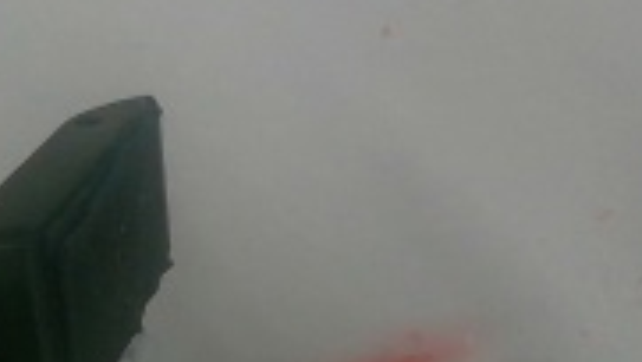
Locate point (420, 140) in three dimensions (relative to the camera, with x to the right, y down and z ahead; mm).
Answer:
(24, -10, 186)

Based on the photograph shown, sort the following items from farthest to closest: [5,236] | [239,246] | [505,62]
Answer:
1. [505,62]
2. [239,246]
3. [5,236]

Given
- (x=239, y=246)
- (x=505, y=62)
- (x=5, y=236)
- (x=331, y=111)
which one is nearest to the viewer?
(x=5, y=236)

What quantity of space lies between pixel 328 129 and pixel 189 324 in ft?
0.187

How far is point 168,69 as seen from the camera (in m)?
0.177

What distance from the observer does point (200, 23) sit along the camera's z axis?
0.187 meters

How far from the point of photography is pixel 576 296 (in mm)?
174

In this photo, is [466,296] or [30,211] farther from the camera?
[466,296]

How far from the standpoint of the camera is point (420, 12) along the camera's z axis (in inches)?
8.30

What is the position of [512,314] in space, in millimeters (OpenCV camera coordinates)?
(42, 29, 168)

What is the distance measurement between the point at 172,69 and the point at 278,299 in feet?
0.196

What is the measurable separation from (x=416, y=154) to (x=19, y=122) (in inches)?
3.45

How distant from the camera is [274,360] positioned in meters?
0.149

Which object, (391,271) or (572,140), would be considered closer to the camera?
(391,271)

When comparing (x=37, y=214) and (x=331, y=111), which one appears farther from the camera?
(x=331, y=111)

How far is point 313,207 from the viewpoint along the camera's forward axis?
16.8 cm

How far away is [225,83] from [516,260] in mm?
78

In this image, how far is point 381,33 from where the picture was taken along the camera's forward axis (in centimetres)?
20.2

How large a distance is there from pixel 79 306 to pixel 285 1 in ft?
0.448

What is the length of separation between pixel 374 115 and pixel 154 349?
7.6 centimetres

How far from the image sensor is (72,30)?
0.576ft

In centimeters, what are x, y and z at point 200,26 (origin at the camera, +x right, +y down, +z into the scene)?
(-2.9, -3.8, 18.6)

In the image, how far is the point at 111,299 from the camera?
8.4cm
